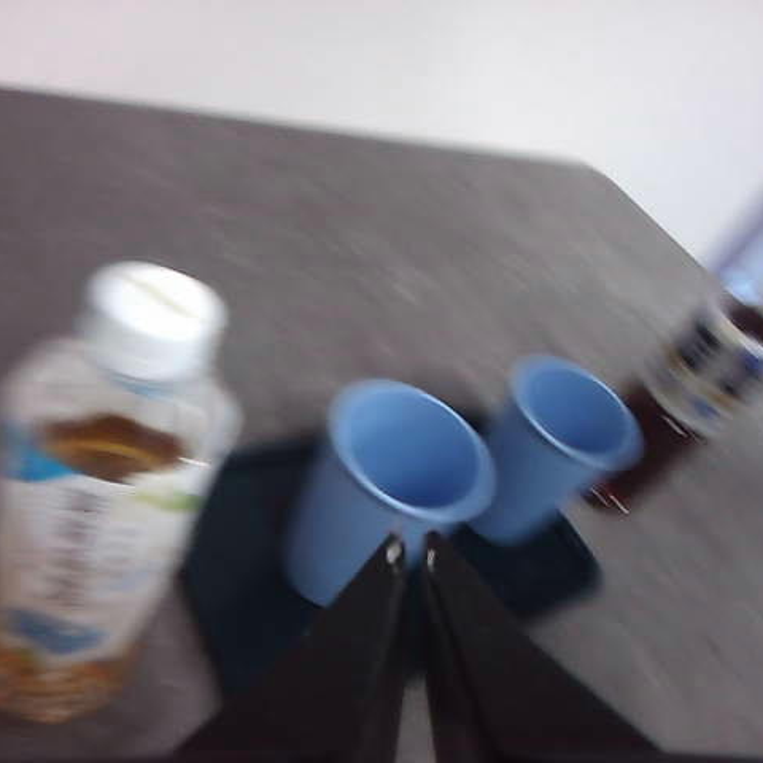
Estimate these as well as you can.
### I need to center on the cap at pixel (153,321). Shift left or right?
Left!

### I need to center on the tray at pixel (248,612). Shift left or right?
Left!

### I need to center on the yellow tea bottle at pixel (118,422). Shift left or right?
Left!

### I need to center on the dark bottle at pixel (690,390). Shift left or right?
Right!

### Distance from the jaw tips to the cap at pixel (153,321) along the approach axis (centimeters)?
Roughly 7.9 cm.

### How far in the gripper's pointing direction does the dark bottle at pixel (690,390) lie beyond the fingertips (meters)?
0.347 m more.

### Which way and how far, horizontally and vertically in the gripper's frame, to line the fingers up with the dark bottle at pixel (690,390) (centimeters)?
Move 18.4 cm right and 10.3 cm down.

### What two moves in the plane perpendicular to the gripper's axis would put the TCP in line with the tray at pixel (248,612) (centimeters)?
It's 8.7 cm left and 17.2 cm down.

